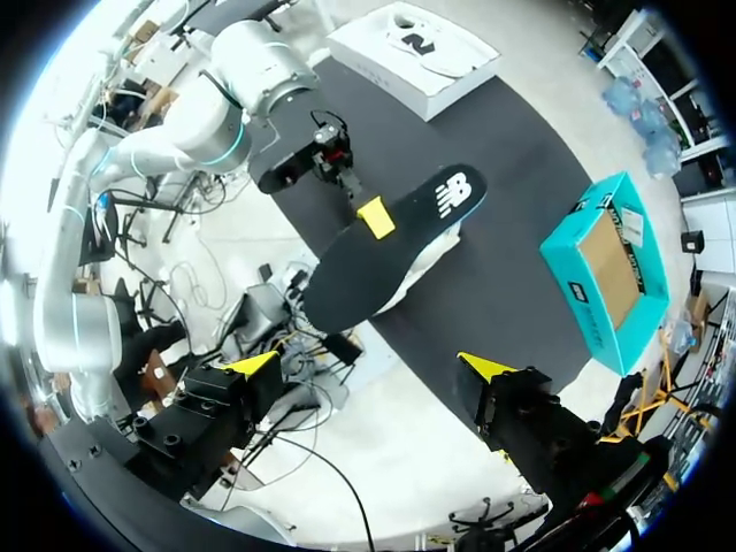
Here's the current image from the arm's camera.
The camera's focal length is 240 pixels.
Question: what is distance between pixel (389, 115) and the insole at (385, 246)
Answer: That's roughly 17.4 inches.

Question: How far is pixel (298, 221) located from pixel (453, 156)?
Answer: I get 15.6 inches.

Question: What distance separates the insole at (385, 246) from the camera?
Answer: Around 9.9 inches.

